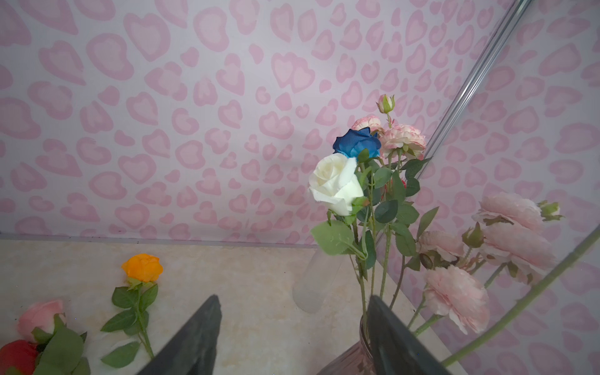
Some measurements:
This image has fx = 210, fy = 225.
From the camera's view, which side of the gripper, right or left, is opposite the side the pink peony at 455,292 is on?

left

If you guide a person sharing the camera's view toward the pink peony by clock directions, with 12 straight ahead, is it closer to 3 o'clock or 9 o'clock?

3 o'clock

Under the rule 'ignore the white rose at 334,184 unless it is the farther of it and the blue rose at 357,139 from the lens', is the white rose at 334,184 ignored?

yes

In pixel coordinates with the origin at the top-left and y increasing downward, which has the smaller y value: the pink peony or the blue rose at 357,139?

the blue rose

